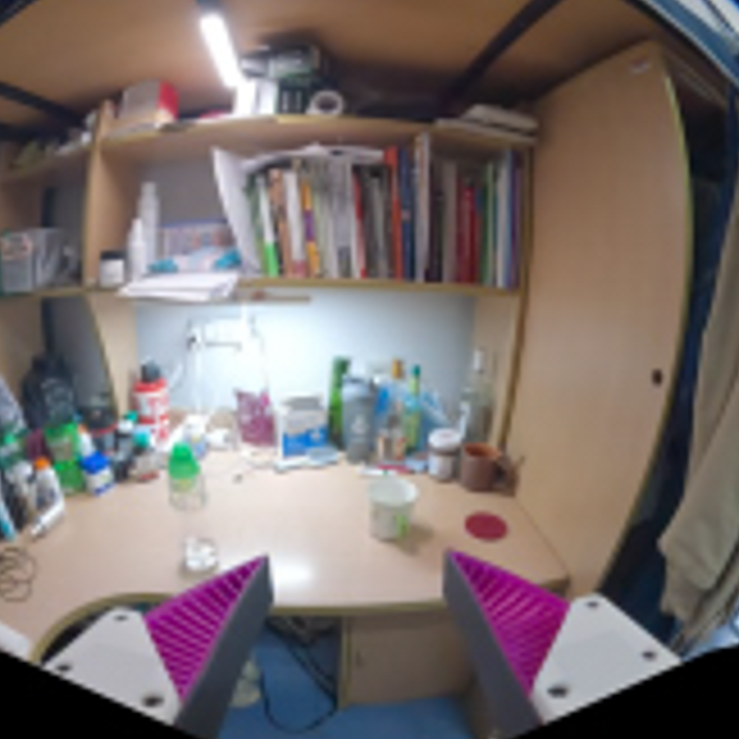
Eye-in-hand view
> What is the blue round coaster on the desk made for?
The round coaster-like disc is red, not blue.
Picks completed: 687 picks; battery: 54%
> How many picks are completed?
687 picks
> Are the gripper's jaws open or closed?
Open.
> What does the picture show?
A gripper with magenta ridged fingers faces a cluttered wooden desk with bottles and cups, beneath a shelf of books and beside a tall cabinet.
> Is it the case that the spot at column 275, row 312 lies farther from the camera than the point @ column 280, row 549?
yes
